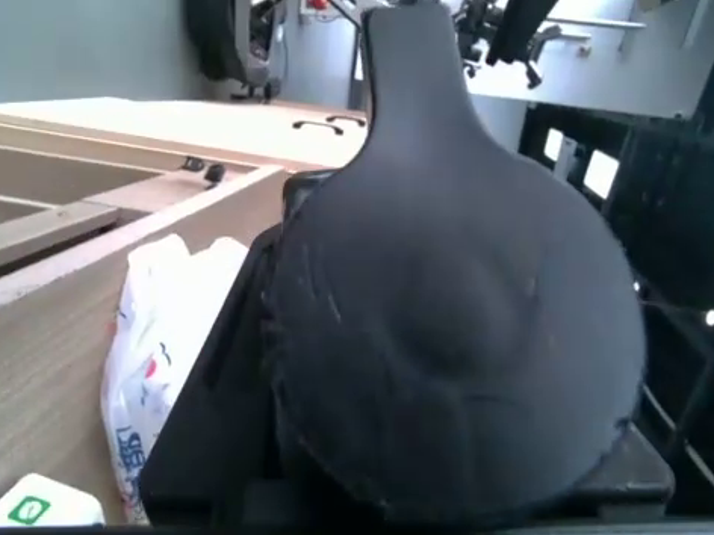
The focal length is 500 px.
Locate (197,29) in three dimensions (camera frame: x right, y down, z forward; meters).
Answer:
(-0.563, -0.842, 1.702)

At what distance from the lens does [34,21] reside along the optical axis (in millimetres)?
1046

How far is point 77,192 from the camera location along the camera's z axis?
786 millimetres

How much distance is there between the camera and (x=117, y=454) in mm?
365

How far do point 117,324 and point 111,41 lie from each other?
1292 mm

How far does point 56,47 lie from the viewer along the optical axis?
3.711 feet

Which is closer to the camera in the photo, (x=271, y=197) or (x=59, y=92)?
(x=271, y=197)

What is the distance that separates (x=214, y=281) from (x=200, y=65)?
174.7cm

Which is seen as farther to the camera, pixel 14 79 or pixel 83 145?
pixel 14 79

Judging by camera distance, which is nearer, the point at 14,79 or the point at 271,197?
the point at 271,197

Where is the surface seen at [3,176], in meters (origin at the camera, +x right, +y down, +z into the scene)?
(-0.602, -0.156, 0.797)

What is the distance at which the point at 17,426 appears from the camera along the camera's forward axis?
261mm

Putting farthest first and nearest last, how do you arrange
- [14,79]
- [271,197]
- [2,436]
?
[14,79] → [271,197] → [2,436]

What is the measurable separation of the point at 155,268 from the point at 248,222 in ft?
0.90

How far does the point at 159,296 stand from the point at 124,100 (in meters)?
1.28

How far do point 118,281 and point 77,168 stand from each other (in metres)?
0.54

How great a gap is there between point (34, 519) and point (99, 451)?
0.10 meters

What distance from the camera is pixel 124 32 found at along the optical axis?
1.38 meters

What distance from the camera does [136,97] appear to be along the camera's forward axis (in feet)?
4.95

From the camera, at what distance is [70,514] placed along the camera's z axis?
27.0 centimetres

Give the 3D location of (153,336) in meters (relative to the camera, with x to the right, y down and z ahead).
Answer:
(-0.143, 0.048, 0.338)

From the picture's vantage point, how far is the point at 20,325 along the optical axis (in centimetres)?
25.7

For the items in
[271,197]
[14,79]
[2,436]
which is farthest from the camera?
[14,79]
